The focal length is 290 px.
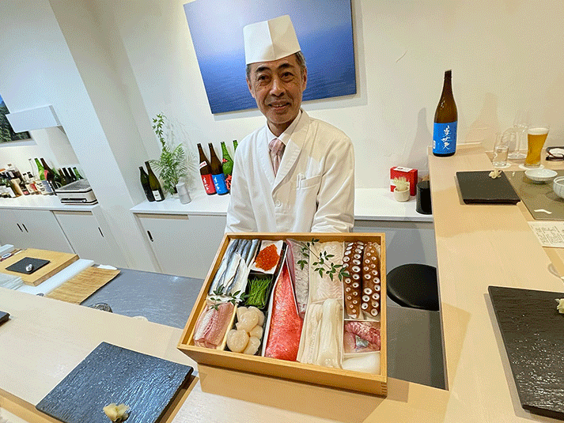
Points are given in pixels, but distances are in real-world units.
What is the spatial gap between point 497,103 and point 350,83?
0.86 metres

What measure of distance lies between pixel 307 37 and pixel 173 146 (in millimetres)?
1482

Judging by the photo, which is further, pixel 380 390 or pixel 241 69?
pixel 241 69

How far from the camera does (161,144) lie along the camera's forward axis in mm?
2632

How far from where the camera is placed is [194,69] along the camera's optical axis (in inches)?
87.2

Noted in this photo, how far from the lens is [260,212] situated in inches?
62.0

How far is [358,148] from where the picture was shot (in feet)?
6.82

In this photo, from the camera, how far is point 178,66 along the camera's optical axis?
2244mm

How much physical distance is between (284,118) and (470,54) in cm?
120

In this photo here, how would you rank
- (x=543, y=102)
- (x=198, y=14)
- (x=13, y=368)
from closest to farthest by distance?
(x=13, y=368)
(x=543, y=102)
(x=198, y=14)

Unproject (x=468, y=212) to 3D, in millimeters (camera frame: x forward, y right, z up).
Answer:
(977, 630, -2)

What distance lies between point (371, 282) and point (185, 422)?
0.46 m

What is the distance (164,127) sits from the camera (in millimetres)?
2544

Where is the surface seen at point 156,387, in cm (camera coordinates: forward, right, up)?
(63, -27, -38)

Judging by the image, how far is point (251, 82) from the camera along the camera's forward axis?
1.23 metres

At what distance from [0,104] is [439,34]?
13.4ft

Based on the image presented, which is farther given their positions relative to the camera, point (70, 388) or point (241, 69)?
point (241, 69)

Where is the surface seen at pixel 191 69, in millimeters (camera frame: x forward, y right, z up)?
(2225, -702, 1093)

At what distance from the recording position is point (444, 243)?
0.84 metres

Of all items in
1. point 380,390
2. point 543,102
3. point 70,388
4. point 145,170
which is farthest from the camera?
point 145,170

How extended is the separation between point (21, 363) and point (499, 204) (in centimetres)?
155

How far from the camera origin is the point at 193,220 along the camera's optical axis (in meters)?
2.39

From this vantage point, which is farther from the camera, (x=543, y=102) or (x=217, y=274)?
(x=543, y=102)
